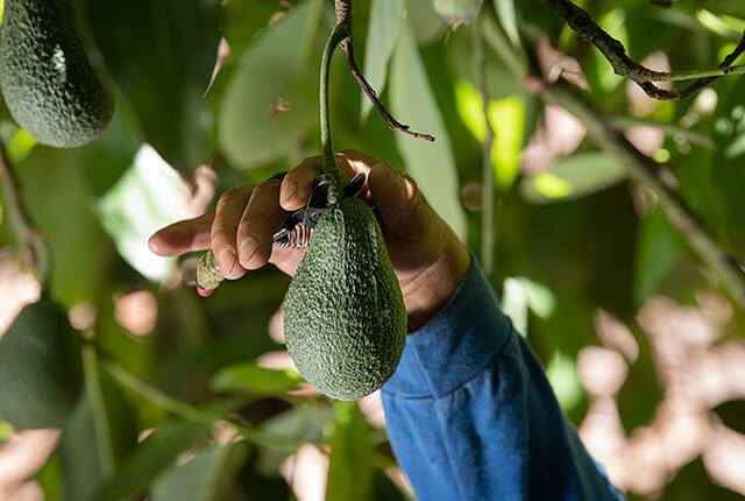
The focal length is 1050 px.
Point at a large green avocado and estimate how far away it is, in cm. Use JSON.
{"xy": [345, 305], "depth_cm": 55.3}
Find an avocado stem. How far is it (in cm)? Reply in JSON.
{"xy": [326, 120], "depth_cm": 54.7}
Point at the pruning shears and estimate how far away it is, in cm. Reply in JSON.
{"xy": [285, 234], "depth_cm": 62.1}
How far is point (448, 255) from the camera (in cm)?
74.0
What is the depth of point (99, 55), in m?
0.82
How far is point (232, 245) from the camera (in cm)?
61.0
